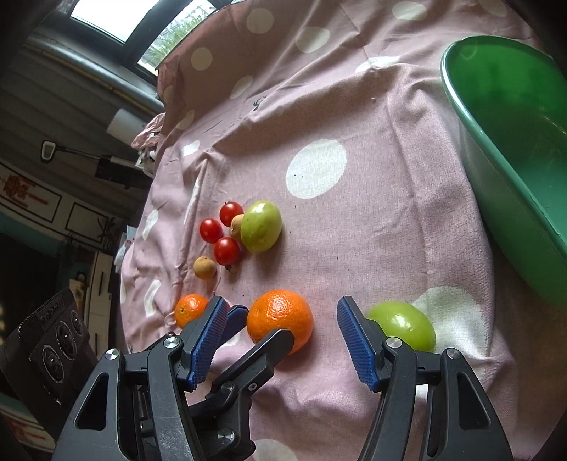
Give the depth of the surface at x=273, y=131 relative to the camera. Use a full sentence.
From the viewpoint of this photo, the surface at x=273, y=131 is 23.6 cm away.
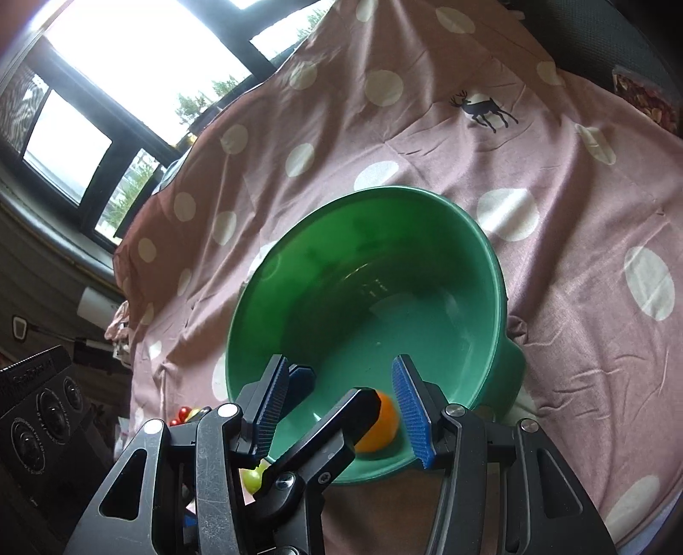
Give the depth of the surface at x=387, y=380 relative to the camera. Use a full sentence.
From the viewpoint of this photo, the surface at x=387, y=380 is 19.4 cm away.
